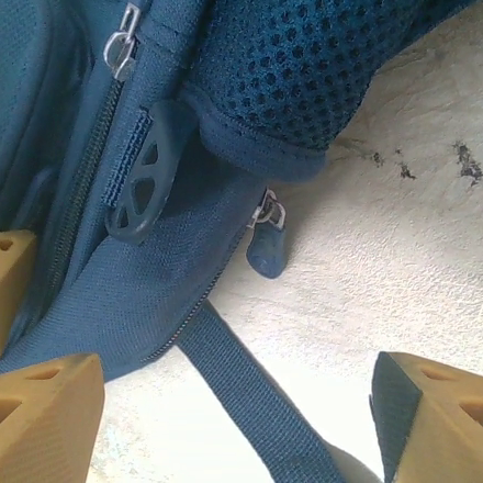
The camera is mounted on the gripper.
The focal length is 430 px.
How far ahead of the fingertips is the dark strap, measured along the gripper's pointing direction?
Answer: Roughly 1.7 in
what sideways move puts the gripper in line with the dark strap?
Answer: 0.2 in to the right
